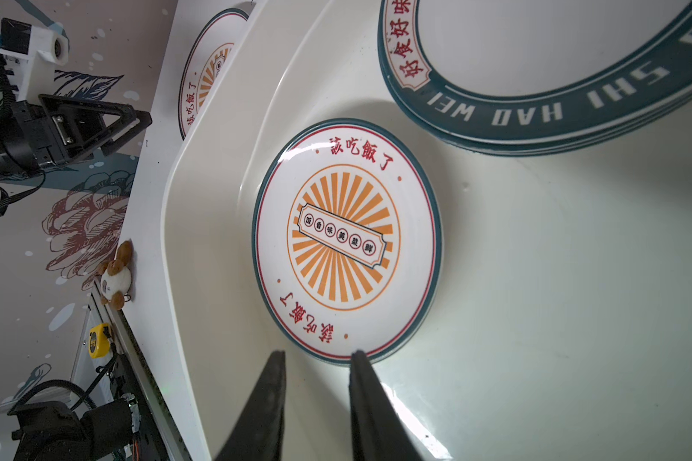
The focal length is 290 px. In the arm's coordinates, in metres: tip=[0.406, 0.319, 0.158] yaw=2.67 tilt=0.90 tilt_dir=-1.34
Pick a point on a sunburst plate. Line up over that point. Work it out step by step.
Sunburst plate: at (345, 241)
Spot straight below the gripper: (428, 310)
Offset right in the picture ≈ -0.069 m
Offset up in the picture ≈ 0.043 m
Picture right, in the arm's axes = (cos(yaw), sin(yaw)) = (cos(2.67), sin(2.67)) = (-0.891, 0.454)
Picture up, in the arm's axes = (-sin(yaw), cos(yaw)) = (-0.454, -0.891)
Move = offset right × picture right + offset up × picture up = -0.069 × (-0.891, 0.454) + 0.043 × (-0.454, -0.891) = (0.042, -0.070) m
Target = tip + move = (0.406, 0.319) + (0.042, -0.070) = (0.448, 0.249) m
Length of the move = √(0.042² + (-0.070)²) = 0.082 m
Lined up before the move (within 0.02 m)? 0.082 ≥ 0.02, so no
